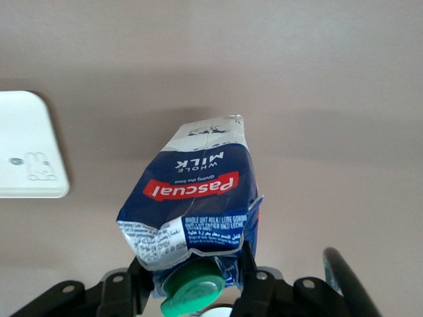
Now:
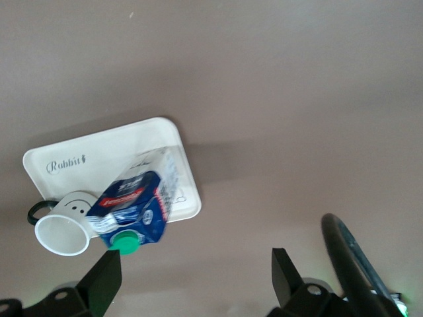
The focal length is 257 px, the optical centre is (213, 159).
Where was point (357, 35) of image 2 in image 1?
[221, 54]
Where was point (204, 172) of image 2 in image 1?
[75, 155]
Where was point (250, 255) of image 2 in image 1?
[119, 249]
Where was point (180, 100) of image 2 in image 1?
[53, 79]
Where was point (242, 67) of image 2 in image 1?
[112, 61]
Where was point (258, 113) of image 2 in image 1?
[127, 110]
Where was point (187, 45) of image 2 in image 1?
[61, 28]
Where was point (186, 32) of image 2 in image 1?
[59, 14]
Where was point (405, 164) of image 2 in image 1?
[267, 191]
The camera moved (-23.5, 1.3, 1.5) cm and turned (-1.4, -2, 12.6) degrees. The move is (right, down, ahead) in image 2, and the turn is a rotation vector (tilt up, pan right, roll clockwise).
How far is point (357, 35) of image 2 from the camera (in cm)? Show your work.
In image 1: (221, 54)
Lens distortion: small
Corrected for the turn = (221, 54) rotated by (1.4, 2, -12.6) degrees = (206, 46)
Disparity in x = 206 − 357 = -151 px
Pixels from centre = 206 − 213 = -7 px
Depth = (focal length × move right − pixels from centre × move ahead) ÷ disparity = (257 × (-23.5) − (-7) × 1.5) ÷ (-151) = (-6039.5 − (-10.5)) ÷ (-151) = -6029 ÷ (-151) = 39.9 cm
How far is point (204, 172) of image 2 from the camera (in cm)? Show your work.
In image 1: (75, 155)
Lens distortion: small
Corrected for the turn = (75, 155) rotated by (1.4, 2, -12.6) degrees = (88, 178)
Disparity in x = 88 − 204 = -116 px
Pixels from centre = 88 − 213 = -125 px
Depth = (focal length × move right − pixels from centre × move ahead) ÷ disparity = (257 × (-23.5) − (-125) × 1.5) ÷ (-116) = (-6039.5 − (-187.5)) ÷ (-116) = -5852 ÷ (-116) = 50.4 cm
